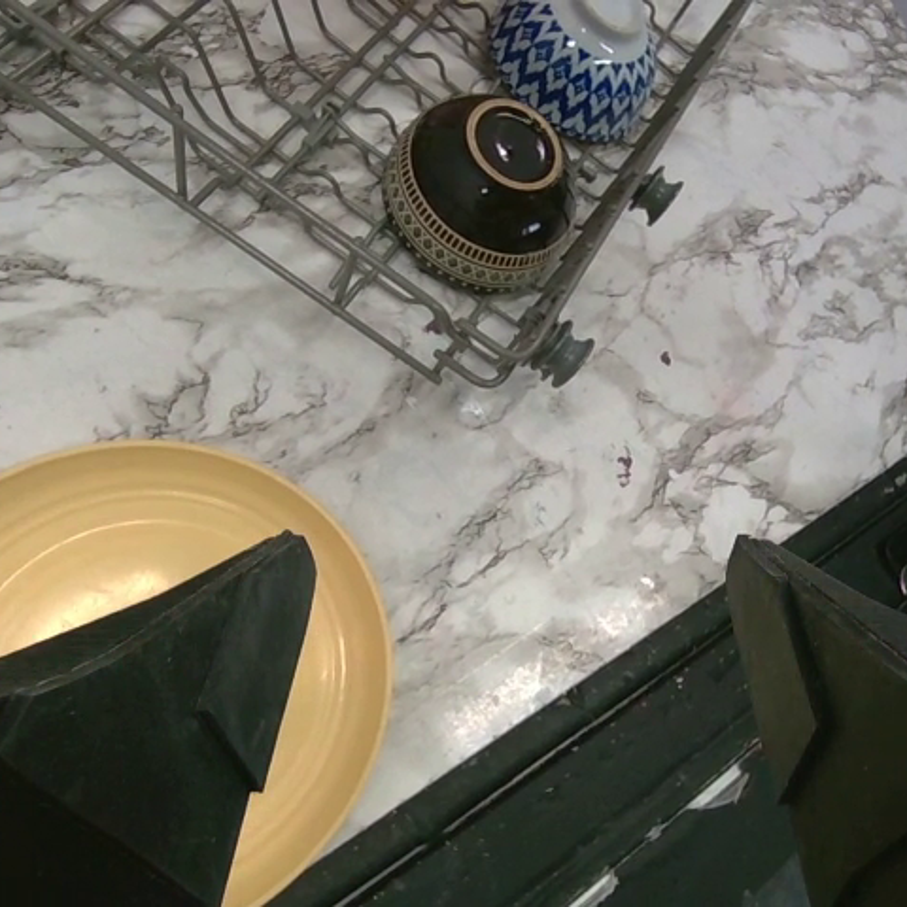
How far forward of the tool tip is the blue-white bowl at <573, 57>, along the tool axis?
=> 389 mm
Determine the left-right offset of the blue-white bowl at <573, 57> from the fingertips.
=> 20 mm right
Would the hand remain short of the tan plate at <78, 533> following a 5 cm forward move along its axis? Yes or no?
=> yes
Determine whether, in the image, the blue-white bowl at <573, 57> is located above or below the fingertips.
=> above
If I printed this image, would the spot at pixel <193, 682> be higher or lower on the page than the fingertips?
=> lower
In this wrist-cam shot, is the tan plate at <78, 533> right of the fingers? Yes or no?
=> no
